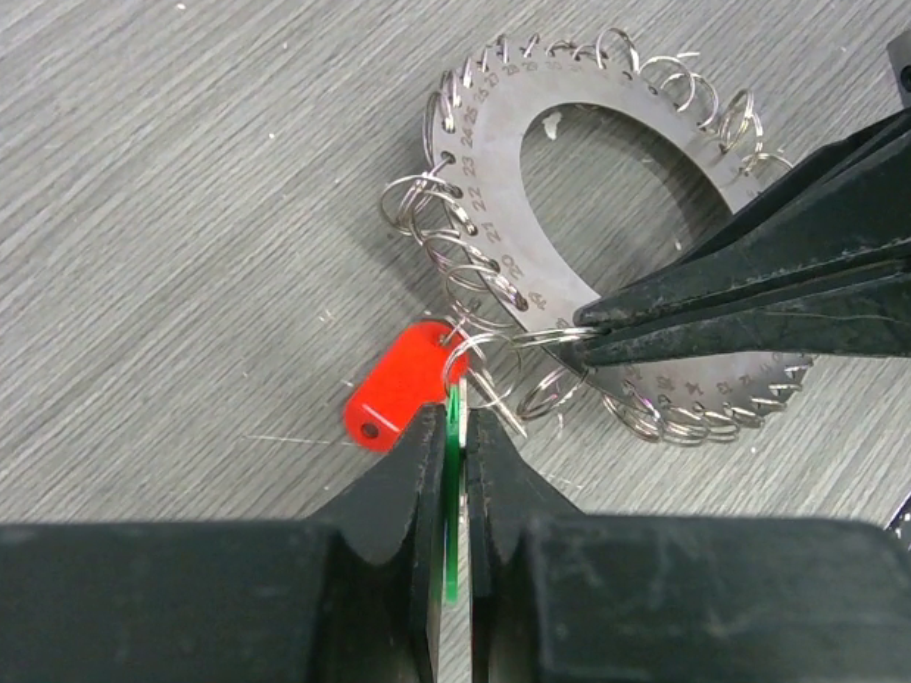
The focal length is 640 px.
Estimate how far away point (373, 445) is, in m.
0.193
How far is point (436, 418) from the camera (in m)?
0.131
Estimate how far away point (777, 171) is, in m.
0.241
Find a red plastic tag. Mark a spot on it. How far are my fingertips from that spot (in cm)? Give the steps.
Where the fingertips would meet: pixel (452, 420), depth ≈ 14.9 cm
Red plastic tag: pixel (401, 384), depth ≈ 18.4 cm
Ahead = object depth − fingertip depth = 18.4 − 14.9 = 3.5 cm
Right of the fingertips ≈ -1.6 cm
Down from the fingertips ≈ -0.6 cm
Distance = √(ahead² + right² + down²) = √(3.5² + (-1.6)² + (-0.6)²) = 3.9 cm
